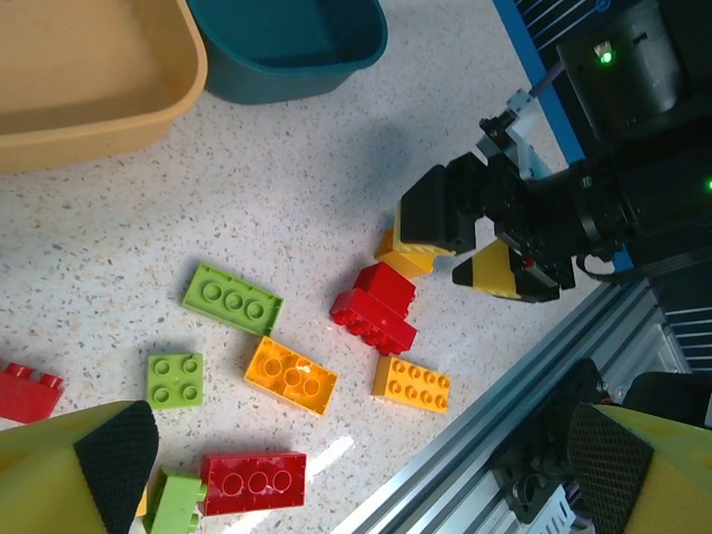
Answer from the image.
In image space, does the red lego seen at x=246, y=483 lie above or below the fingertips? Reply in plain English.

In the picture, the red lego seen at x=246, y=483 is below the fingertips.

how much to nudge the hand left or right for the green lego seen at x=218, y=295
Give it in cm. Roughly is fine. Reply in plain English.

Measured sideways from the fingers, the position of the green lego seen at x=218, y=295 is 10 centimetres left.

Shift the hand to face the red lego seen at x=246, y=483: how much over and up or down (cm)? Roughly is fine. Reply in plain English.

Aiming the tool tip at the red lego seen at x=246, y=483 without moving forward requires 7 centimetres left and 17 centimetres down.

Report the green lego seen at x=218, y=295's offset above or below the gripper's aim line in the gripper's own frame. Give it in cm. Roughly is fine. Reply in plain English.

The TCP, moving up or down in the gripper frame to center on the green lego seen at x=218, y=295, needs to go 8 centimetres down.

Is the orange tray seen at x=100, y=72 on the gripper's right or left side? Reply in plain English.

To center on the orange tray seen at x=100, y=72, the arm must translate left.

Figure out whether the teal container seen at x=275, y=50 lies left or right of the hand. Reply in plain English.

In this image, the teal container seen at x=275, y=50 sits on the gripper's left.

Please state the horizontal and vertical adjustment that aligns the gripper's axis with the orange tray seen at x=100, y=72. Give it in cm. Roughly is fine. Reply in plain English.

In the end effector's frame, pointing the fingers straight at the orange tray seen at x=100, y=72 calls for a shift of 18 centimetres left and 6 centimetres up.

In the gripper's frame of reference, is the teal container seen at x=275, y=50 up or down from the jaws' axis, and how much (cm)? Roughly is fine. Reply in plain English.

Seen from the wrist camera, the teal container seen at x=275, y=50 sits off the gripper axis vertically, at 7 centimetres up.

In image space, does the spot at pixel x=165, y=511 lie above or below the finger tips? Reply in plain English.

The spot at pixel x=165, y=511 appears below the finger tips in the image.

